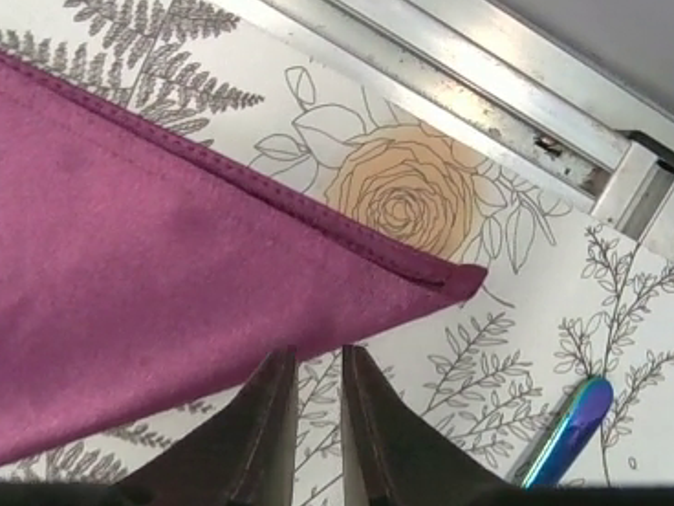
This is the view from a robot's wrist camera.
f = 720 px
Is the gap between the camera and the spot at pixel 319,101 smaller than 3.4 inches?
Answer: No.
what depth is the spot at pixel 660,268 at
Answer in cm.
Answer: 20.0 centimeters.
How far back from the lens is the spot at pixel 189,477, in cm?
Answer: It's about 8.0 centimeters away.
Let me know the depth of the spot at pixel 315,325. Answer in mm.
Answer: Maybe 178 millimeters.
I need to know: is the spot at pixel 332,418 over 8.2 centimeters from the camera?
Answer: Yes.
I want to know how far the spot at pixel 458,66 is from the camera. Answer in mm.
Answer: 197 millimeters.
